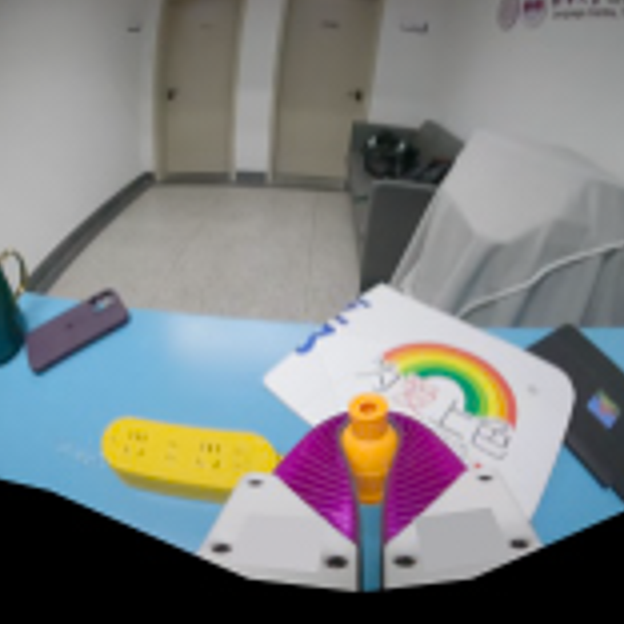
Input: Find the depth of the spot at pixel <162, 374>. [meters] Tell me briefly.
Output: Estimated at 0.35 metres.
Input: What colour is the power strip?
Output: The power strip is yellow.
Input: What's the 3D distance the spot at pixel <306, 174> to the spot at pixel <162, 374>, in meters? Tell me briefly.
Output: ~3.32 metres
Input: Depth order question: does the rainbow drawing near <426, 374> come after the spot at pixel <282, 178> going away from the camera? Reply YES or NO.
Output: NO.
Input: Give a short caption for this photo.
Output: Gripper holding an object above a desk
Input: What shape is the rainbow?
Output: The rainbow is a curved arch.
